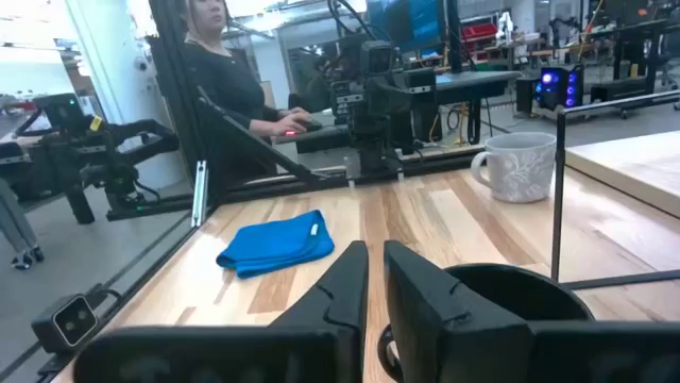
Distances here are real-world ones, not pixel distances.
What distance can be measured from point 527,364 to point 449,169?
0.748m

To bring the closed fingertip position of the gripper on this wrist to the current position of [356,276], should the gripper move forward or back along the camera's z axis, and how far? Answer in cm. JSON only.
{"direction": "back", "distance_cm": 3.0}

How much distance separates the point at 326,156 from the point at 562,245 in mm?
744

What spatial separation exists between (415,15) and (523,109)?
449.5cm

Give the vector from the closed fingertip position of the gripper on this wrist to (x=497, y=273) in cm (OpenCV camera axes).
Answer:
(10.8, 4.2, 15.0)

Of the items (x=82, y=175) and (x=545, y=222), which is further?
(x=82, y=175)

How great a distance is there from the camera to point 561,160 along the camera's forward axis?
30.6cm

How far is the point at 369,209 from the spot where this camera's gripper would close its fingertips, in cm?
52.0

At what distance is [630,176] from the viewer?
515 millimetres

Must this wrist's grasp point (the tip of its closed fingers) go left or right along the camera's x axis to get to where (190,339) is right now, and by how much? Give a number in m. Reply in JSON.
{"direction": "left", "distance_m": 0.026}

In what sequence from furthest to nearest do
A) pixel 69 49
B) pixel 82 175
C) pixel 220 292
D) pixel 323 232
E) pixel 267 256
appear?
1. pixel 69 49
2. pixel 82 175
3. pixel 323 232
4. pixel 267 256
5. pixel 220 292

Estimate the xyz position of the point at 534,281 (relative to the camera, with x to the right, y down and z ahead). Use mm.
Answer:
(137, 62, 243)

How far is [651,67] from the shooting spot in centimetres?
368.8

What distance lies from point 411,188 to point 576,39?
15.613 ft

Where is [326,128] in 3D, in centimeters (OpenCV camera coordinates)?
(-4.7, -21.1, 110.9)

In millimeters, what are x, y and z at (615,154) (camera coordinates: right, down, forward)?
(490, -70, 609)

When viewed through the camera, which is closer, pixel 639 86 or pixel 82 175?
pixel 82 175

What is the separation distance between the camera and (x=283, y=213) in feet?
2.242

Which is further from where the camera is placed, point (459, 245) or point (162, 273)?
point (162, 273)

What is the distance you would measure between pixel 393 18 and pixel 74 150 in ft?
3.238

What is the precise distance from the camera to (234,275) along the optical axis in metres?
0.491

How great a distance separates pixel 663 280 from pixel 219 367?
1.488ft

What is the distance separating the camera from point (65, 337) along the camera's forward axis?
36.9 centimetres

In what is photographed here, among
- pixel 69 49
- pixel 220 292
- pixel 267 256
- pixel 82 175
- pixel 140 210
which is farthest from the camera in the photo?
pixel 69 49

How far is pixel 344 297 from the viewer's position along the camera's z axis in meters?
0.068

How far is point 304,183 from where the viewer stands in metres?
0.788

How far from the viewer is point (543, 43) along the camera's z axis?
14.424ft
